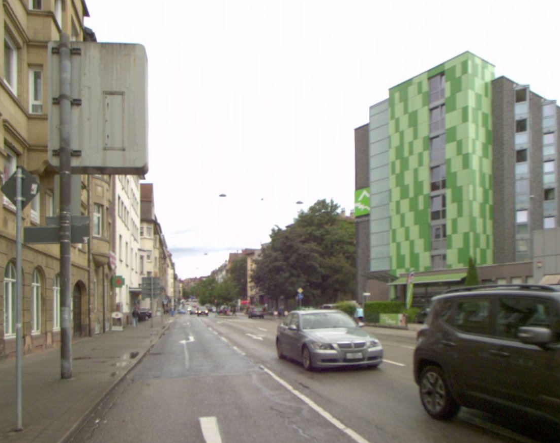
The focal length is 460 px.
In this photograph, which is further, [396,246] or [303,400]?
[396,246]

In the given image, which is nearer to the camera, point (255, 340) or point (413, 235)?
point (255, 340)

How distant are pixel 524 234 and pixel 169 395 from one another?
41.2 m

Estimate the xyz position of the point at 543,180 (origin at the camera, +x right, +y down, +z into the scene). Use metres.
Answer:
(24.55, -3.42, 46.56)

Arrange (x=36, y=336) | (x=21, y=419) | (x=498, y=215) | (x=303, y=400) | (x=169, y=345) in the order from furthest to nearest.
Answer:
(x=498, y=215)
(x=169, y=345)
(x=36, y=336)
(x=303, y=400)
(x=21, y=419)

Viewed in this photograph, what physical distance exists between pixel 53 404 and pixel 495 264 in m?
41.1

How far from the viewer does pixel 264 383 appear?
9650 mm

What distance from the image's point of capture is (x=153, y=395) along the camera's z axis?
829 cm

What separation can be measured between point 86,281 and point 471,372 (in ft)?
67.9

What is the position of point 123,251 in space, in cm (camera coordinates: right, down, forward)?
(-1224, 236, 3557)

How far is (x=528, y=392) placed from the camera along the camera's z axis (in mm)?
4264

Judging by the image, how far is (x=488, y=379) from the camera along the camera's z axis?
4647mm

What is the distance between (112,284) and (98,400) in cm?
2329

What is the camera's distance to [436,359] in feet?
18.4

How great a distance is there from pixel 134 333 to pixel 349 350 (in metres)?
20.9

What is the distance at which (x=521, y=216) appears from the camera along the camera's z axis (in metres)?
42.9

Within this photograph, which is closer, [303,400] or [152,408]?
[152,408]

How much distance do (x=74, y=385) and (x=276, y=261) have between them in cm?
6084

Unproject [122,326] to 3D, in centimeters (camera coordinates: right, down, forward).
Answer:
(-1196, 789, 3356)

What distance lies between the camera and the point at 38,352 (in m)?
14.6

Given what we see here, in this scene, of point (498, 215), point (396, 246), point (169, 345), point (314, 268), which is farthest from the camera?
point (314, 268)

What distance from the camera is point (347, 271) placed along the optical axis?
72.3 m

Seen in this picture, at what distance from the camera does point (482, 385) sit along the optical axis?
4825 mm
